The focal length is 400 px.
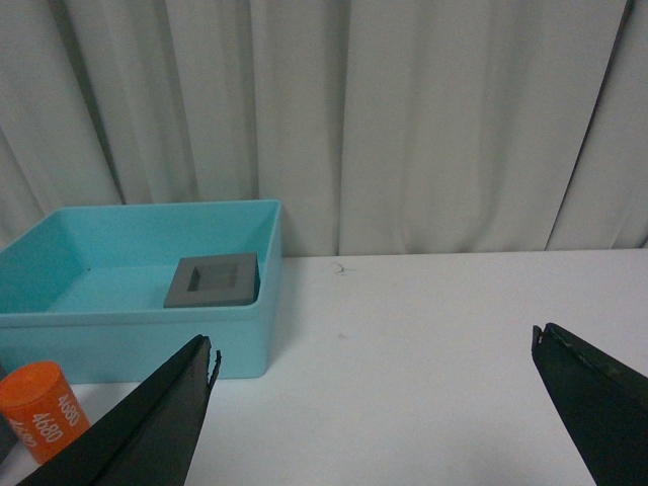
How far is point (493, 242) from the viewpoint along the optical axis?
61.9 centimetres

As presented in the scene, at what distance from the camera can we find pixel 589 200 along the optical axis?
0.563m

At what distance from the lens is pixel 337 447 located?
0.356 metres

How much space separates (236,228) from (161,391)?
0.512 meters

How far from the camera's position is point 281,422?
37.8cm

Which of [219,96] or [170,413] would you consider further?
[219,96]

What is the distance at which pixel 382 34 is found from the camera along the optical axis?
0.440m

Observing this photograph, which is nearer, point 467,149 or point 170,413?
point 170,413

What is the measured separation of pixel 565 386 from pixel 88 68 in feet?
1.917

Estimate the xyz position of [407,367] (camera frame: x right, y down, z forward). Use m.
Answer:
(0.089, 0.128, 0.433)

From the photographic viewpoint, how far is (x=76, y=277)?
585mm

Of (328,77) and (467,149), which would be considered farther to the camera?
(467,149)

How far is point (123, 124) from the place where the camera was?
0.521 m

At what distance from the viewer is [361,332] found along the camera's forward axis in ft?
1.572

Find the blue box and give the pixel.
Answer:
[133,339]

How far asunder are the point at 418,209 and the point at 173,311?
36.9 centimetres

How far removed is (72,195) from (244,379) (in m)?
0.370

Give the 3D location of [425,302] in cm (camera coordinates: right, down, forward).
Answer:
(13.1, 7.1, 52.4)
